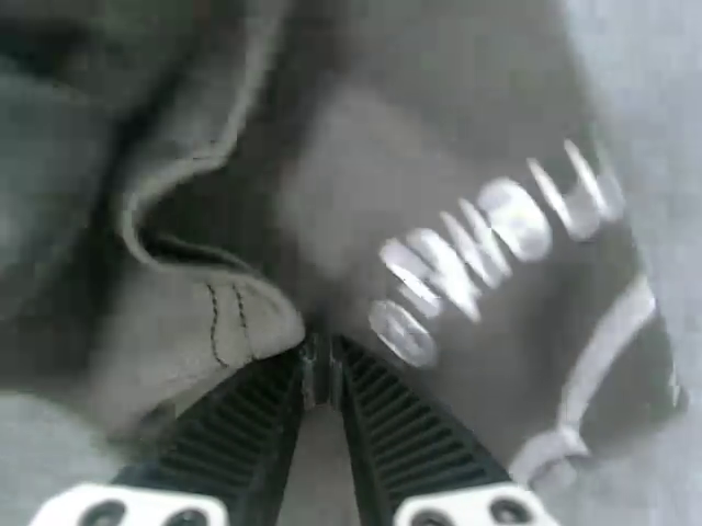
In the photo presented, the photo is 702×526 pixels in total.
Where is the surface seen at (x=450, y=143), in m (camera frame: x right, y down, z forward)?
(0.022, -0.031, 0.126)

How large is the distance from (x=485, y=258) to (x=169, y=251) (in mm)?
82

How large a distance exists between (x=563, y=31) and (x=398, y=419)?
0.102 meters

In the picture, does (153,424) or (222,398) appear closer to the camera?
(222,398)

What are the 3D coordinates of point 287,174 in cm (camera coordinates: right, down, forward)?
(-1.9, -2.3, 12.6)

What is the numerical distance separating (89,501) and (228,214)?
72 millimetres

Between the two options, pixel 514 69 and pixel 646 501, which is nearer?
pixel 514 69

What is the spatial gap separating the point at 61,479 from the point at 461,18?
0.525 ft

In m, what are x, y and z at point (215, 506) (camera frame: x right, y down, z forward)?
(-0.022, 0.036, 0.073)

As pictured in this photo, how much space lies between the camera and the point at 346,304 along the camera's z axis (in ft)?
0.438

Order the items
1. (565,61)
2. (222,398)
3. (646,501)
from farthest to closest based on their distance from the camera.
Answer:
(646,501), (565,61), (222,398)

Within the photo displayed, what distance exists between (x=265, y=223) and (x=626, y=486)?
0.149m

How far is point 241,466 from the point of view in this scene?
0.085m

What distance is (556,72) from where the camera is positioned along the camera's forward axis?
125mm

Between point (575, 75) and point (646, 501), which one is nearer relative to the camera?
point (575, 75)

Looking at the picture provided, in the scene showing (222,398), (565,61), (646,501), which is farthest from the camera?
(646,501)

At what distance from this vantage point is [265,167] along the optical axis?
125 mm

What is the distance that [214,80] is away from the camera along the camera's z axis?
117 mm

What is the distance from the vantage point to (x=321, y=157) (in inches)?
4.94

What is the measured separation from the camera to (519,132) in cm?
12.5

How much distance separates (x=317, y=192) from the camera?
127 millimetres

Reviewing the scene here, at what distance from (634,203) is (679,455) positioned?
9.2cm

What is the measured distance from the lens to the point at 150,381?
0.128 m
